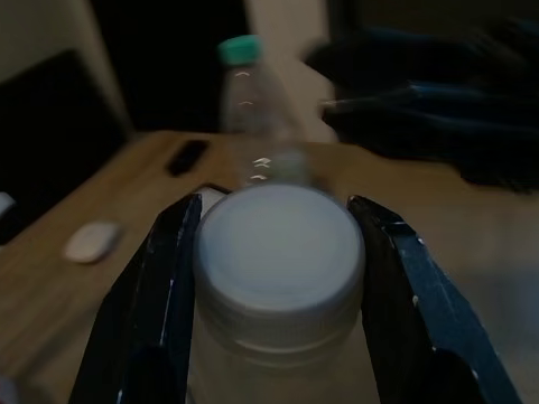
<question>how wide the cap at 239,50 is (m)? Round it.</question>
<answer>Something like 0.02 m.</answer>
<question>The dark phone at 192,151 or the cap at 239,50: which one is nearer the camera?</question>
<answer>It's the cap.</answer>
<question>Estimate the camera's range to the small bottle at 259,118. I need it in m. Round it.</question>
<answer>Roughly 0.38 m.</answer>
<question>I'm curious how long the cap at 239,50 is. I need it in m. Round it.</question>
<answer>I'd guess 0.03 m.</answer>
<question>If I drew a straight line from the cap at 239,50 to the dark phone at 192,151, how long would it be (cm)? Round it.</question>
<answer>Best guess: 31 cm.</answer>
